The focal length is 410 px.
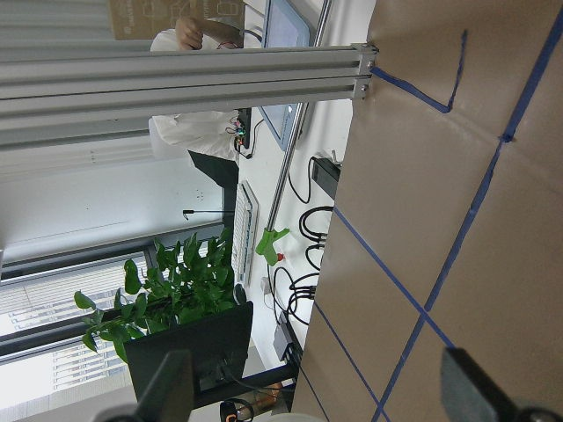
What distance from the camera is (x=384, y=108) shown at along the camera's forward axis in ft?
1.718

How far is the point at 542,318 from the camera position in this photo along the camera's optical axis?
374mm

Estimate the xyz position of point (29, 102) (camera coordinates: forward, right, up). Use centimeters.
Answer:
(38.0, -23.7, 10.1)

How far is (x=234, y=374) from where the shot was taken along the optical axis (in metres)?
1.156

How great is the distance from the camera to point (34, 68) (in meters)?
0.372

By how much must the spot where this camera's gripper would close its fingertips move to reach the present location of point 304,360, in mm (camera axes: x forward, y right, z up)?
(783, 38, -286)

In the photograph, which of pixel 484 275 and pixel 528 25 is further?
pixel 484 275

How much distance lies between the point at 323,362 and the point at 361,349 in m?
0.181

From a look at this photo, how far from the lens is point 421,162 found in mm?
481

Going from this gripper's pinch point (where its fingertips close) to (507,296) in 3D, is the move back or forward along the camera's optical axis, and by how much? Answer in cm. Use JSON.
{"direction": "forward", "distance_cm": 24.6}

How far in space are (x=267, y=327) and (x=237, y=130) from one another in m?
0.666

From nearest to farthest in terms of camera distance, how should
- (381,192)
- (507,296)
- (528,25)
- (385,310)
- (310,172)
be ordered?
1. (528,25)
2. (507,296)
3. (381,192)
4. (385,310)
5. (310,172)

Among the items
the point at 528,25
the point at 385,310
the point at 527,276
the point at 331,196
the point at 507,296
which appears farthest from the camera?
the point at 331,196

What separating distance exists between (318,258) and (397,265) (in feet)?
1.103

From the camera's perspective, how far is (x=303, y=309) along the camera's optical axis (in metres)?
1.029

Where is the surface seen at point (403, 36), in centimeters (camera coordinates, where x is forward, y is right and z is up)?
(47.0, 13.8, 20.1)

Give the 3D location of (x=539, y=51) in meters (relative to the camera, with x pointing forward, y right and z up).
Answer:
(0.334, 0.210, 0.131)

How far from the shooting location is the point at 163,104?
43.5cm

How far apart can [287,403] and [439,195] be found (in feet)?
2.992

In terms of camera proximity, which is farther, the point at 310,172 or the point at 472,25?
the point at 310,172

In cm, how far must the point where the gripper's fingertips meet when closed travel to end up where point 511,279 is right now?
31.7

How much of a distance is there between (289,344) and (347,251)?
0.595 m

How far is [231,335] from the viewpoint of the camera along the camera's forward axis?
41.98 inches

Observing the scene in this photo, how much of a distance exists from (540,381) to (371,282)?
270 millimetres

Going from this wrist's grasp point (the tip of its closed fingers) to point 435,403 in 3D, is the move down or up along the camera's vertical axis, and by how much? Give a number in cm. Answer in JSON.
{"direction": "down", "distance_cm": 19.7}

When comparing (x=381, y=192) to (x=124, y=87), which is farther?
(x=381, y=192)

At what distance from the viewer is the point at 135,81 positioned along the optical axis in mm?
410
